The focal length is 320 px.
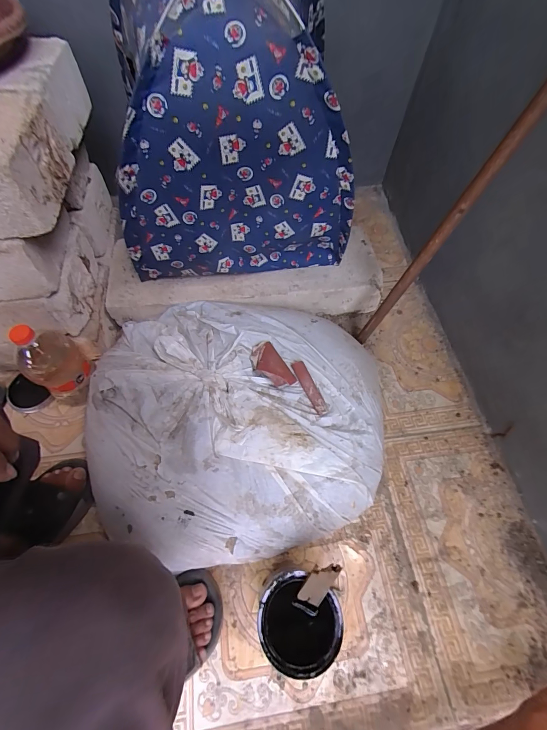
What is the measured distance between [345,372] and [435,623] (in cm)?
41.0

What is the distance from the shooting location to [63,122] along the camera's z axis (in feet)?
1.75

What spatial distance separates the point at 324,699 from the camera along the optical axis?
44.4 cm

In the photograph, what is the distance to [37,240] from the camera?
49.7 cm

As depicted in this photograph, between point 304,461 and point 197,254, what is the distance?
0.42 m

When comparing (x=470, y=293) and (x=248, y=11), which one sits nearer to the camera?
(x=248, y=11)

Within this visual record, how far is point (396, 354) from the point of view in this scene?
72.8 centimetres

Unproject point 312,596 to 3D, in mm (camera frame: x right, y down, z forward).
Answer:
(50, 300, 414)

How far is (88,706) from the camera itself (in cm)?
12.7

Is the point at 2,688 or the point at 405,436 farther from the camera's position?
the point at 405,436

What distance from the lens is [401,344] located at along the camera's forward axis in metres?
0.74

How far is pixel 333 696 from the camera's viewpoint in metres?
0.45

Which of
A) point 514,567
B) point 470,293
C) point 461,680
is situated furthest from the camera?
point 470,293

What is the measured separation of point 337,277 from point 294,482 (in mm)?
445

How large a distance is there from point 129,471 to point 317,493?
291 mm

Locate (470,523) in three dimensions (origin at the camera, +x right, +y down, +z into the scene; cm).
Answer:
(34.5, 27.7, 55.8)

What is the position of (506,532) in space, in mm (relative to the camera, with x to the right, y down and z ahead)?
(403, 290, 552)

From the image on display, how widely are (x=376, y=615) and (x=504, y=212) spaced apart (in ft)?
2.35

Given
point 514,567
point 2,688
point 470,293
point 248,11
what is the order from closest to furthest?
point 2,688 < point 248,11 < point 514,567 < point 470,293

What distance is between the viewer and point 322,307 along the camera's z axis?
0.74 m

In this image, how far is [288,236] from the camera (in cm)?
59.6

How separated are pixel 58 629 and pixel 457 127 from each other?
1035 mm

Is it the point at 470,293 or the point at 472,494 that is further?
the point at 470,293
